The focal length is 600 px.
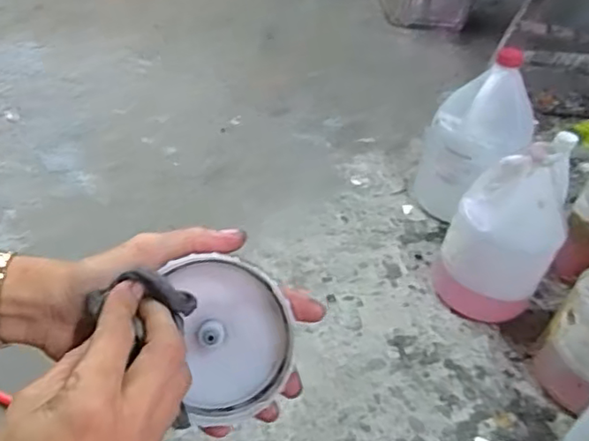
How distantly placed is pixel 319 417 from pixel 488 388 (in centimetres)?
26.2

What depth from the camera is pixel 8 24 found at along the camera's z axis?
4.926 feet

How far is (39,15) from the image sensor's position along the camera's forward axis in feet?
5.121

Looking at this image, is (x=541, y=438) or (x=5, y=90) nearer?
(x=541, y=438)

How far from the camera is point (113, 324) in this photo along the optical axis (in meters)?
0.292

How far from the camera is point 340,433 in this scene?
81.7 cm

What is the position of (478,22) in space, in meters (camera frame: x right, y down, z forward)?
(0.565, -0.620, 1.951)

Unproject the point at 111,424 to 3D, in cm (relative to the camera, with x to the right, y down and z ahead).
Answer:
(-8.1, 9.1, 25.9)

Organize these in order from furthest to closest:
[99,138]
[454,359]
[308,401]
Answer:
[99,138] → [454,359] → [308,401]

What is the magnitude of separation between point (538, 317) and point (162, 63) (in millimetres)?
994

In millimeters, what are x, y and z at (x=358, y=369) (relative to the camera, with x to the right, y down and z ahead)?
(92, 219, 900)

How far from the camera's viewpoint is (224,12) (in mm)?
1693

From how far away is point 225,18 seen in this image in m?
1.661

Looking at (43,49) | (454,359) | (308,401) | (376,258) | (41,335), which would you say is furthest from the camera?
(43,49)

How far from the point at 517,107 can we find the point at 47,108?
926mm

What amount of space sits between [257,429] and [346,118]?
79.3cm

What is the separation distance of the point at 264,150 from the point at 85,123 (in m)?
0.383

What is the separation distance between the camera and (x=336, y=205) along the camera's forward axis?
116.9 cm

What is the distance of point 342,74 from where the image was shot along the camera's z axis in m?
1.537

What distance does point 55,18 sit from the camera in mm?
1566

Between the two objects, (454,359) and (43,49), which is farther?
(43,49)

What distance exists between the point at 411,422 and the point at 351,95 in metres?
0.848

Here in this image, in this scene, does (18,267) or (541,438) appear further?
(541,438)
